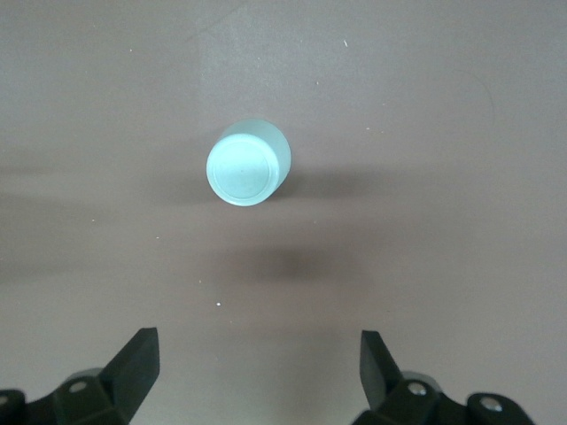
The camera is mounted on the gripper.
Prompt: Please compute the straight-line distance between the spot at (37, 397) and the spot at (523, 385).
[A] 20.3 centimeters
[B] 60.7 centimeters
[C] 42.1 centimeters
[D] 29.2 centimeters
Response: B

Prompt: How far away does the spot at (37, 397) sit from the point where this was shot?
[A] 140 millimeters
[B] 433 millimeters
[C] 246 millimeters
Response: B

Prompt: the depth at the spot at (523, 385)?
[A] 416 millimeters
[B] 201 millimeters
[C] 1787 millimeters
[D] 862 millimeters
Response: A

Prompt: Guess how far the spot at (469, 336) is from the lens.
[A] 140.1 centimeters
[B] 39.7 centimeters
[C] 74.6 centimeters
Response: B

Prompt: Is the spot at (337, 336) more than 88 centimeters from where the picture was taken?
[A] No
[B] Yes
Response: A

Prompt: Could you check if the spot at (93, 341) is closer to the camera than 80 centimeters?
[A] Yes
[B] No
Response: A

